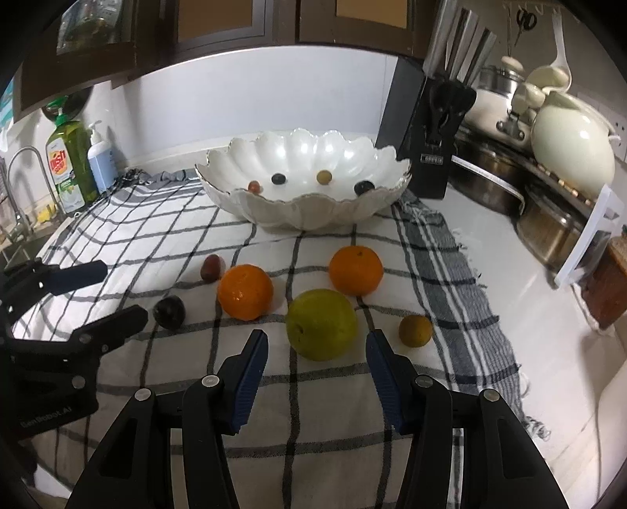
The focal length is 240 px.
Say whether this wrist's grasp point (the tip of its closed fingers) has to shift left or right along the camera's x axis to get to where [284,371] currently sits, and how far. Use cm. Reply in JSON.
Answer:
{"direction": "left", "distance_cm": 2.4}

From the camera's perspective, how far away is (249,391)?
0.082 metres

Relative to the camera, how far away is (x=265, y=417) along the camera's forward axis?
5.14 inches

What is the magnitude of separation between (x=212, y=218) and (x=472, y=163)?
1.441 feet

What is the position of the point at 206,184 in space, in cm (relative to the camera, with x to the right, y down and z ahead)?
(-11.4, -8.8, 22.0)

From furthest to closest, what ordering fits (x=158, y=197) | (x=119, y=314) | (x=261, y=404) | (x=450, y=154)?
(x=158, y=197) → (x=450, y=154) → (x=261, y=404) → (x=119, y=314)

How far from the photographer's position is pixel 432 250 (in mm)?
257

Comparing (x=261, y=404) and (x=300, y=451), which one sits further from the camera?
(x=261, y=404)

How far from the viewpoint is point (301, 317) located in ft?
0.483

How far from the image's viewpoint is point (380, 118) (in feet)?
1.391

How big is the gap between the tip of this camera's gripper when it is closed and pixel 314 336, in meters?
0.013

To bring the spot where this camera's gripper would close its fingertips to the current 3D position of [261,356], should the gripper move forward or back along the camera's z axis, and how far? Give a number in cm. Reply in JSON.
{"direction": "back", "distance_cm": 2.5}

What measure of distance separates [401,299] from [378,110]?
0.417 m

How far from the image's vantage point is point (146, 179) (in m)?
0.384

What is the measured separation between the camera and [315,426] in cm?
12.8

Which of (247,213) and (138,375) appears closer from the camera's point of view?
(138,375)

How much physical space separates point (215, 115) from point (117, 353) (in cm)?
44.9

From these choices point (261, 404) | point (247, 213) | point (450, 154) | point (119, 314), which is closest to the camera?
point (119, 314)

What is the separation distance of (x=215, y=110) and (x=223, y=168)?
183 millimetres

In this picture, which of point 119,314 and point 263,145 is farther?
point 263,145

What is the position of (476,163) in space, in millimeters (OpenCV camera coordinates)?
(284, -190, 333)

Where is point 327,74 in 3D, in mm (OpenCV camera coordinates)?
(20, -374, 351)

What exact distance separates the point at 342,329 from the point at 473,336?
0.127 m

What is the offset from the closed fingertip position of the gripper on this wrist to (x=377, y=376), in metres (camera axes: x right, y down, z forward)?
(0.025, 0.010, -0.035)

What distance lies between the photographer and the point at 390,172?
0.305 meters

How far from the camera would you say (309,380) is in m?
0.151

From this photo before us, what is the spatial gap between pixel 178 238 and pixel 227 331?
6.27 inches
